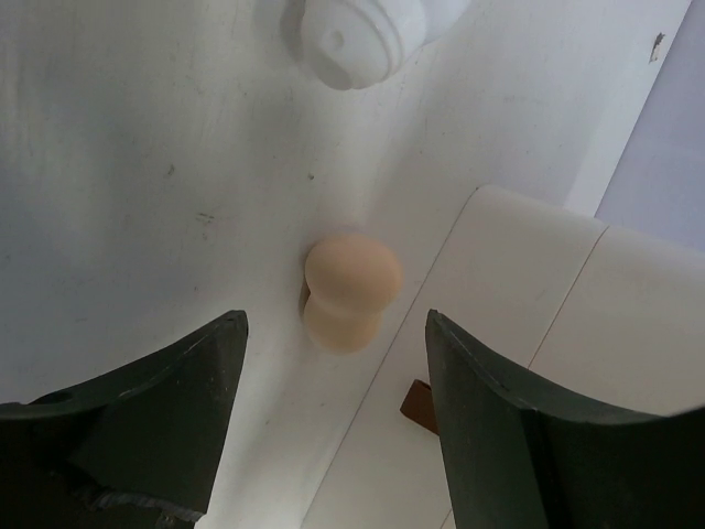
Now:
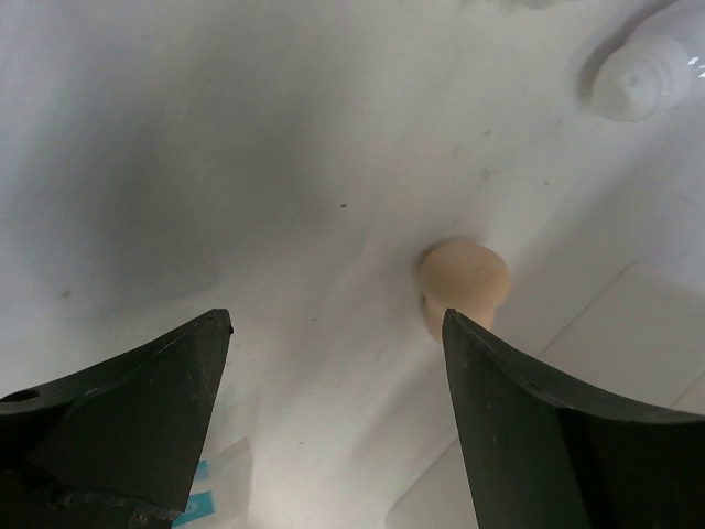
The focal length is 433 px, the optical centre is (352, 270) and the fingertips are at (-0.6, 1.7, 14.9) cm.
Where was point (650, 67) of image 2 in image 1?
[355, 11]
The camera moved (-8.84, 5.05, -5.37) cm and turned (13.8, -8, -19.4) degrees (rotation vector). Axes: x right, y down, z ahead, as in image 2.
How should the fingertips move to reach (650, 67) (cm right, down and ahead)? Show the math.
Same point in image 1: (355, 11)
Lens distortion: small
With the camera's turn undone = (355, 11) rotated by (-13.8, 8, 19.4) degrees = (475, 155)
Shift in x = 475 − 650 = -175 px
Pixels from centre = 475 − 352 = 123 px
Depth = (focal length × move right − pixels from centre × move ahead) ÷ shift = (433 × (-8.84) − 123 × (-5.37)) ÷ (-175) = (-3827.72 − (-660.51)) ÷ (-175) = -3167.21 ÷ (-175) = 18.1 cm
Right of the camera ≈ 12.6 cm
Down from the camera ≈ -8.6 cm
From the fingertips = (right, down, depth) − fingertips = (12.6, -8.6, 18.1) − (-0.6, 1.7, 14.9) = (13.2, -10.3, 3.2) cm
Between the fingers? no
